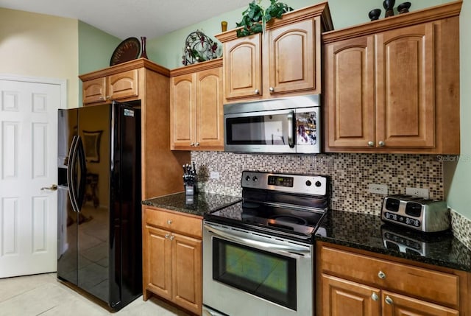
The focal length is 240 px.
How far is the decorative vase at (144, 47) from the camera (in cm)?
235.6
